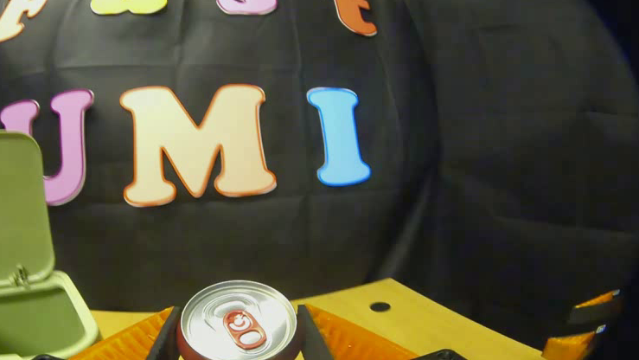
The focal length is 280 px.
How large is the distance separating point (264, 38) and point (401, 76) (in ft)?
1.517

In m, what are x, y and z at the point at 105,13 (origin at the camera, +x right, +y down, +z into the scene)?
(-0.518, -0.529, 0.439)

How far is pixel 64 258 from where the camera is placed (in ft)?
1.372

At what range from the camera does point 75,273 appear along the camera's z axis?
431 mm

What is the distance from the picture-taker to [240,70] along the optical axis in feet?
2.006

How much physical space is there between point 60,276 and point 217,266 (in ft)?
1.388

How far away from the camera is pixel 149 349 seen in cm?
7.8

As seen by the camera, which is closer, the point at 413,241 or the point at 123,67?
the point at 123,67

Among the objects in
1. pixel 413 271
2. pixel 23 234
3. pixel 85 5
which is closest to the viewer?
pixel 23 234

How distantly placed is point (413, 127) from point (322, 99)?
0.338 metres

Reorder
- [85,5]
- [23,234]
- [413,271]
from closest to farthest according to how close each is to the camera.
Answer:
[23,234], [85,5], [413,271]

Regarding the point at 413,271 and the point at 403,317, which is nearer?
the point at 403,317

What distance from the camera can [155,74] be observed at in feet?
1.689

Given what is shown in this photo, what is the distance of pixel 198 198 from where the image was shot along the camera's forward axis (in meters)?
0.565

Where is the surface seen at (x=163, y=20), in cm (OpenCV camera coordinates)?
(-36.6, -48.7, 52.5)

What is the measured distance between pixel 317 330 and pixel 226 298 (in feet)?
0.163

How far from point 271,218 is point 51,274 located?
1.606 ft

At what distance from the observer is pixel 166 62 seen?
1.735 feet

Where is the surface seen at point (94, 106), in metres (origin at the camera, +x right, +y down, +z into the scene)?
(-0.483, -0.197, 0.444)

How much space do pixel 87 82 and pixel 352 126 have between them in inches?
26.43

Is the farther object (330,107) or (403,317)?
(330,107)

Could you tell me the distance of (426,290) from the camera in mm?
830

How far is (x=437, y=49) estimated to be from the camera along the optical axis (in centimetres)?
86.6
